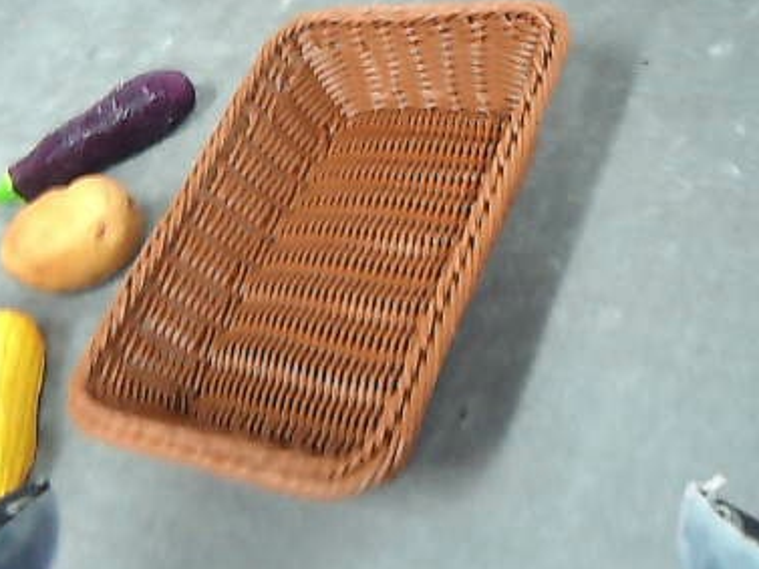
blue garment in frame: Nope.
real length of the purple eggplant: 14.6 centimeters.
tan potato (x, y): (75, 234)
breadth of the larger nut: Can't see any larger nut.
